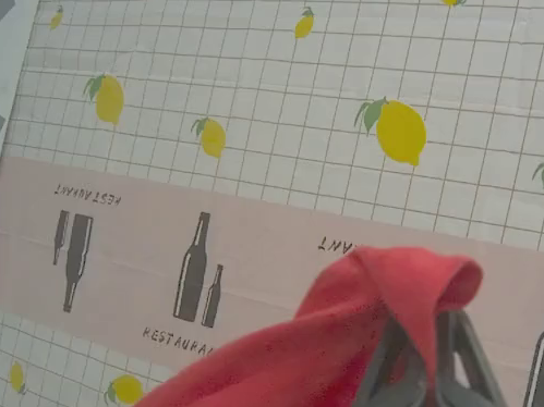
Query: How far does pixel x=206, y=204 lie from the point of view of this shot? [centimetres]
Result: 98.1 centimetres.
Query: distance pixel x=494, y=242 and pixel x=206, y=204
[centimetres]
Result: 49.9 centimetres.
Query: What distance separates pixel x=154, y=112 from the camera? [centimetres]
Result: 109.0 centimetres.
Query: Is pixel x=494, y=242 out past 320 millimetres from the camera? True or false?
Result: True.
